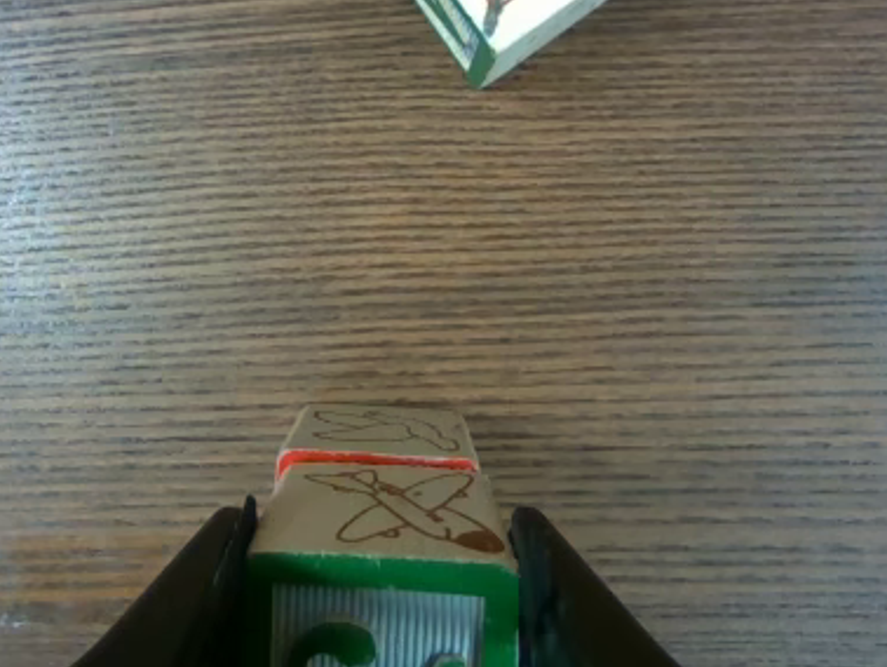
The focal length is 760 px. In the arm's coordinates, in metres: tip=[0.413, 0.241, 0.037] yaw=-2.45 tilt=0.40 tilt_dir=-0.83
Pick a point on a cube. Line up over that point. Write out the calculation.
Cube: pixel (378, 560)
Going straight down, the gripper lands at: (378, 545)
Offset right in the image ~ 0.001 m
Offset up in the image ~ 0.004 m
Image right, in the arm's axes = (cos(yaw), sin(yaw)) = (cos(-2.45), sin(-2.45)) = (-0.770, -0.638)
Image up, in the arm's axes = (-sin(yaw), cos(yaw)) = (0.638, -0.770)
Move = offset right * image right + offset up * image up = 0.001 * (-0.770, -0.638) + 0.004 * (0.638, -0.770) = (0.002, -0.004) m
New position = tip + move = (0.413, 0.241) + (0.002, -0.004) = (0.415, 0.237) m
Length of the move = sqrt(0.002**2 + (-0.004)**2) = 0.004 m
Lined up before the move (within 0.02 m)? 0.004 < 0.02, so yes
